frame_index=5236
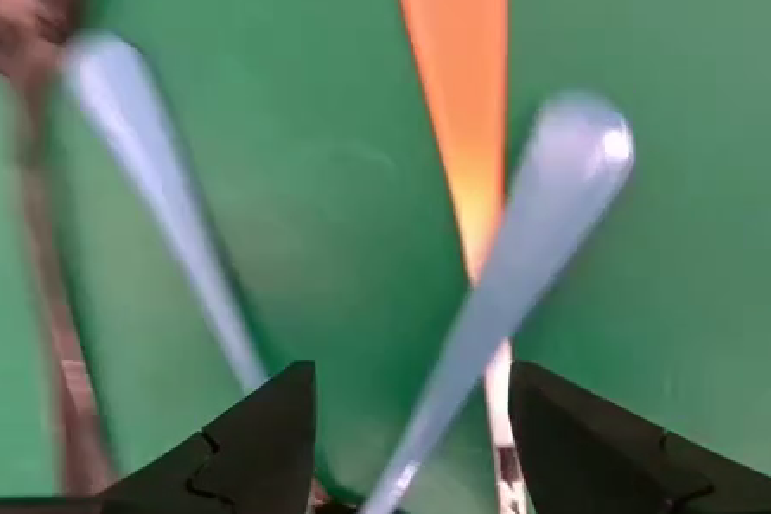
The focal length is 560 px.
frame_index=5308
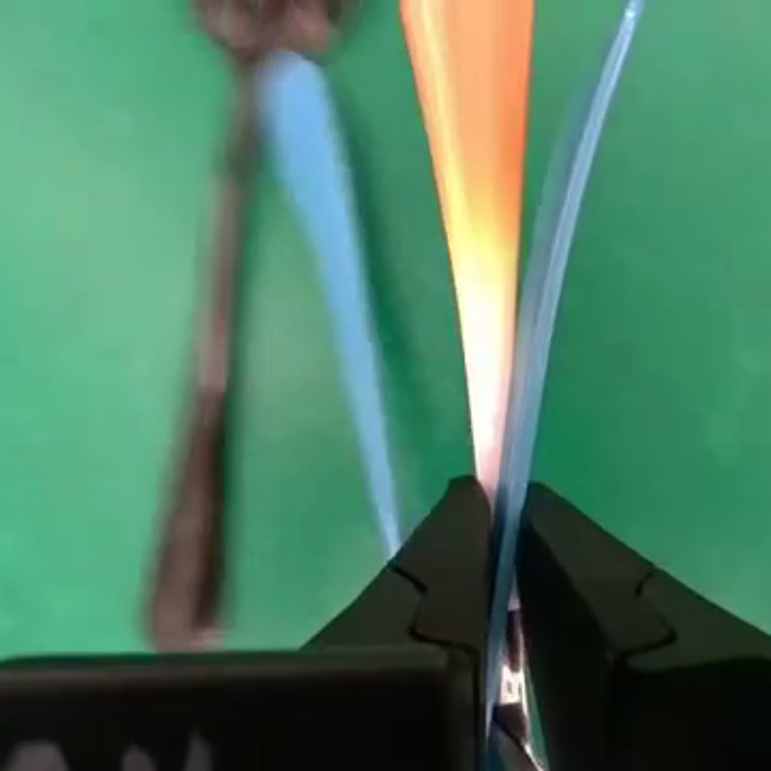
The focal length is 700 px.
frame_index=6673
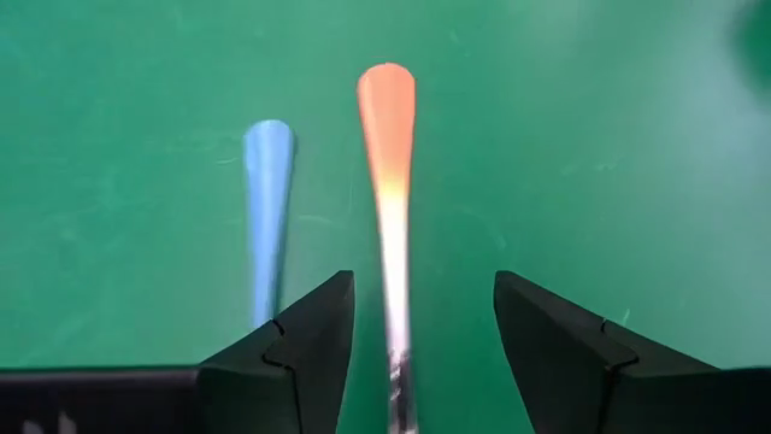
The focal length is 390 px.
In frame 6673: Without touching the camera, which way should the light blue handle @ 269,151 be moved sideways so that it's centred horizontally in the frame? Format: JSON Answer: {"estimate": "right"}
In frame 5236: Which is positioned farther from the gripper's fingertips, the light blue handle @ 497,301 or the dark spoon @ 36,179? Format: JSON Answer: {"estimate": "dark spoon"}
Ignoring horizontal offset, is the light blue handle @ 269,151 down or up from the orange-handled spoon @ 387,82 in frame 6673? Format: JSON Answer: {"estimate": "down"}
